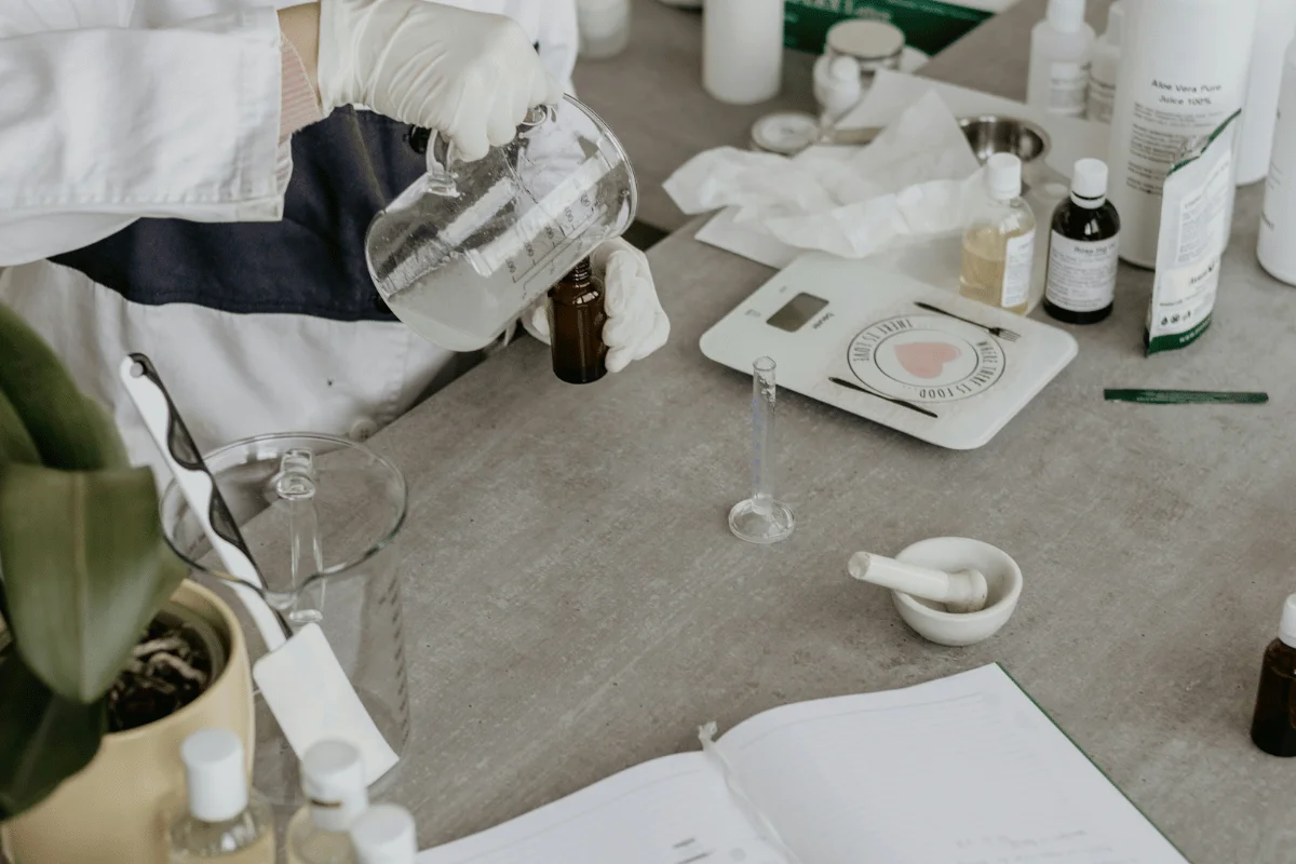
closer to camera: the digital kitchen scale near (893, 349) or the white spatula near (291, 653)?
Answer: the white spatula
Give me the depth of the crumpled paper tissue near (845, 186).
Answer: about 141.0 centimetres
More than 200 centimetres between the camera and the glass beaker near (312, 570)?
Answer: no
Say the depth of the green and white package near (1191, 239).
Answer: about 124.9 centimetres
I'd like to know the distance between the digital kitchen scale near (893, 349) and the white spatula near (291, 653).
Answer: about 45.5 centimetres
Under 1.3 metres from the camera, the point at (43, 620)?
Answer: yes
